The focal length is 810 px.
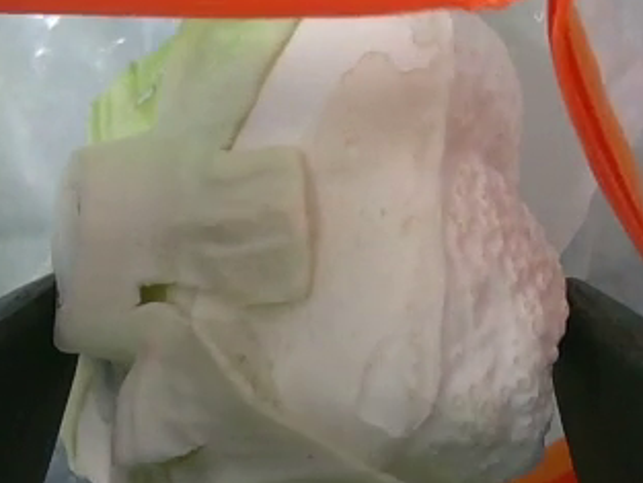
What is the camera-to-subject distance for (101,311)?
0.383 feet

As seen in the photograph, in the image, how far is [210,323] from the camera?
108 mm

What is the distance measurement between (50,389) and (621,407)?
0.09 metres

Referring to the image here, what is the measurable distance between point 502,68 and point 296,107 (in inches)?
1.27

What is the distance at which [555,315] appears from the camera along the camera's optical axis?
112mm

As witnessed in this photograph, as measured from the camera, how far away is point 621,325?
0.380ft

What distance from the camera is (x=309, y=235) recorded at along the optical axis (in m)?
0.10

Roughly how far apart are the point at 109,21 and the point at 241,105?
239 millimetres

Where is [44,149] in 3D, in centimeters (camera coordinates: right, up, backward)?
(-12.3, 4.1, -35.8)

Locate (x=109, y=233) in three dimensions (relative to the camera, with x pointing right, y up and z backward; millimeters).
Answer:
(-30, 1, -116)

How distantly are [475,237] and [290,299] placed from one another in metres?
0.03

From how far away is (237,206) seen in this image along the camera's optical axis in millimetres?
107

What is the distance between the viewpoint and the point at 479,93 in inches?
4.43

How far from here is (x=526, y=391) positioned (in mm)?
106

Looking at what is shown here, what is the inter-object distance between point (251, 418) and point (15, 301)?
50mm

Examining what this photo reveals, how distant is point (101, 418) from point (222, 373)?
36 mm

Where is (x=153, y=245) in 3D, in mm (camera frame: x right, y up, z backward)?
(-23, 0, -113)

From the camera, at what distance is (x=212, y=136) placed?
11.2 cm
